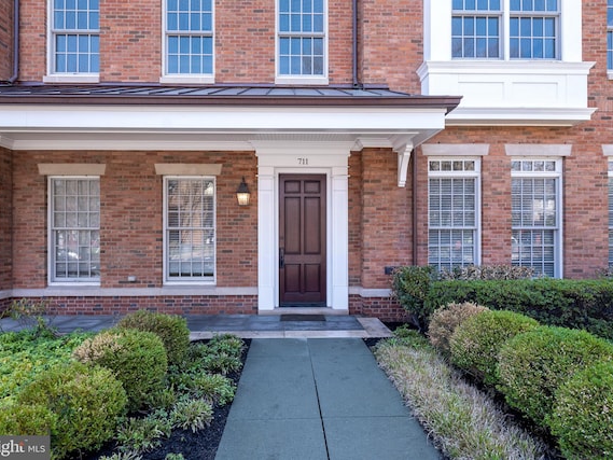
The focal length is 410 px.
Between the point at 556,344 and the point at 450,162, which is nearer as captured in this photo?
the point at 556,344

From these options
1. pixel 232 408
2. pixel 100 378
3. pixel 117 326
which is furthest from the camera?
pixel 117 326

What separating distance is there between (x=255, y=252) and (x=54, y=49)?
238 inches

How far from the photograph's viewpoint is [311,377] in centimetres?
500

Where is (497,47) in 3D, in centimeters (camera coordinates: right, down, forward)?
(384, -366, 816)

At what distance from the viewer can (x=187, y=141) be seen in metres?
8.31

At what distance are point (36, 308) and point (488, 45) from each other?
9.31 m

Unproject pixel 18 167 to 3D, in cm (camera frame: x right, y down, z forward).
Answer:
(-576, -125, 845)

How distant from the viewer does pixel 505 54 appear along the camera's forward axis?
26.0ft

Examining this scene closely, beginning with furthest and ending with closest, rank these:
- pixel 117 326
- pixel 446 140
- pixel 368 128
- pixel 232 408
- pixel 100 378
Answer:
1. pixel 446 140
2. pixel 368 128
3. pixel 117 326
4. pixel 232 408
5. pixel 100 378

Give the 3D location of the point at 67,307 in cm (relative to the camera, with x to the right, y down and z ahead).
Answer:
(-482, 157, 849)

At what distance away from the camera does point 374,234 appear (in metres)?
8.07

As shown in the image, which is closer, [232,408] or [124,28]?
[232,408]

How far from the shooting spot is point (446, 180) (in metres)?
8.28

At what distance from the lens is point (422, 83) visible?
26.5 ft

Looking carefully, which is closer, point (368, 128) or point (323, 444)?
point (323, 444)

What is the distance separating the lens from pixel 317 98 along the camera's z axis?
645 cm

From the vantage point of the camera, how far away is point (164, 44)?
345 inches

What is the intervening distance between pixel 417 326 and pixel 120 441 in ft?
17.6

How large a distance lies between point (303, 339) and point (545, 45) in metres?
7.49

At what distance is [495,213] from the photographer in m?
8.16

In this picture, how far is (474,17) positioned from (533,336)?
6.94m

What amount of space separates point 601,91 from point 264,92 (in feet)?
22.1
